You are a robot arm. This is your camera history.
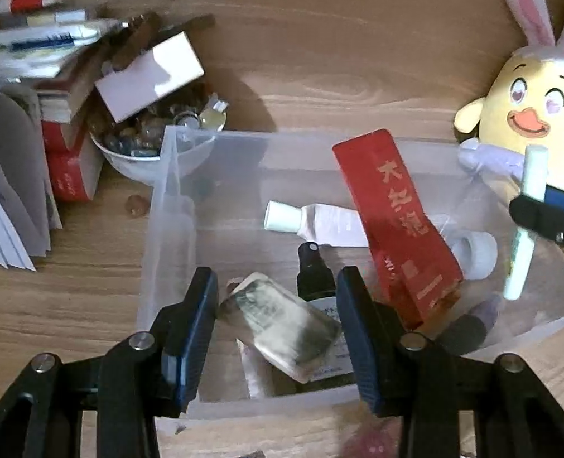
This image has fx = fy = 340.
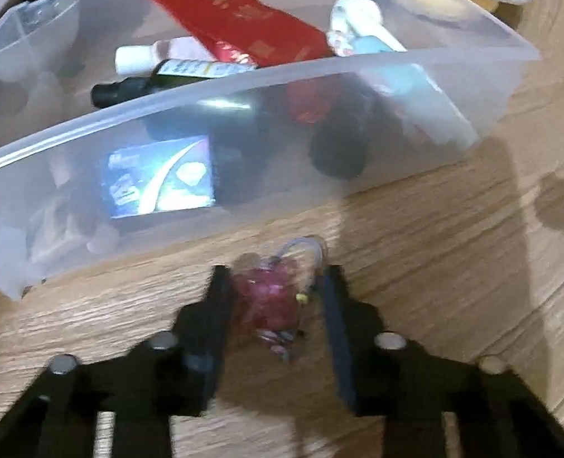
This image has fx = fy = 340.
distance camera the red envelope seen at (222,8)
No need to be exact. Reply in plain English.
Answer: In camera coordinates, the red envelope seen at (222,8) has a depth of 0.16 m.
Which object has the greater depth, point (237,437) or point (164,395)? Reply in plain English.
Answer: Of the pair point (237,437) and point (164,395), the one farther out is point (237,437).
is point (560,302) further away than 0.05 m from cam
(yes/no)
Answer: Yes.
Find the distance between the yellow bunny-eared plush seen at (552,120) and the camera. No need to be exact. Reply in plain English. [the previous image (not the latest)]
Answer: The camera sees the yellow bunny-eared plush seen at (552,120) at a depth of 0.24 m.
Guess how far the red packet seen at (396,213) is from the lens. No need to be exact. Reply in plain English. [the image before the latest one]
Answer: The range from the camera to the red packet seen at (396,213) is 0.22 m.
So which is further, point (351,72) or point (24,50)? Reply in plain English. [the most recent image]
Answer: Ranking point (351,72) and point (24,50) by depth, the farther comes out as point (24,50).
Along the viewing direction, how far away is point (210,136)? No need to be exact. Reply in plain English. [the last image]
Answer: The distance between the lens and point (210,136) is 0.09 m.
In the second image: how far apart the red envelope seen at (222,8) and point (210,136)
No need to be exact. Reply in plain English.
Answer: Measured in 3D, the distance from the red envelope seen at (222,8) to point (210,136) is 0.11 m.
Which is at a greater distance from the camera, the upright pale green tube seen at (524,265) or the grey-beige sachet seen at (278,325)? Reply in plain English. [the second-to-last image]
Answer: Of the two, the upright pale green tube seen at (524,265) and the grey-beige sachet seen at (278,325), the farther is the upright pale green tube.
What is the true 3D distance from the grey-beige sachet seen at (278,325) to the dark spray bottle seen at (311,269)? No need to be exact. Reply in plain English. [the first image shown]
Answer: Measured in 3D, the distance from the grey-beige sachet seen at (278,325) to the dark spray bottle seen at (311,269) is 0.09 m.
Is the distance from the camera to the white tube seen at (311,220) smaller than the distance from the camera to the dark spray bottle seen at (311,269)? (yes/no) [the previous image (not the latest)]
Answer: No.
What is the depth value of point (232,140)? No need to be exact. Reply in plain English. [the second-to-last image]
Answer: In camera coordinates, point (232,140) has a depth of 0.21 m.
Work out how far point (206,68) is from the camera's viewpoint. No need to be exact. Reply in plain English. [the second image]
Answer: The scene depth at point (206,68) is 0.13 m.
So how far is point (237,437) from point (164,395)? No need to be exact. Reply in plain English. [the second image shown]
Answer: Point (164,395) lies at a distance from point (237,437) of about 0.05 m.
